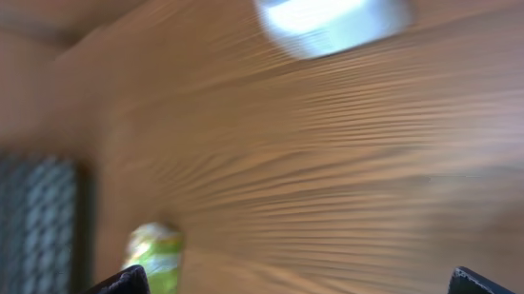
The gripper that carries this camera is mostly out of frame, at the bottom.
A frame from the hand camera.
The green packet @ (156, 242): left or right of the hand? Left.
Would the green packet @ (156, 242) remain out ahead of the end effector after it moves 200 millimetres forward? Yes.
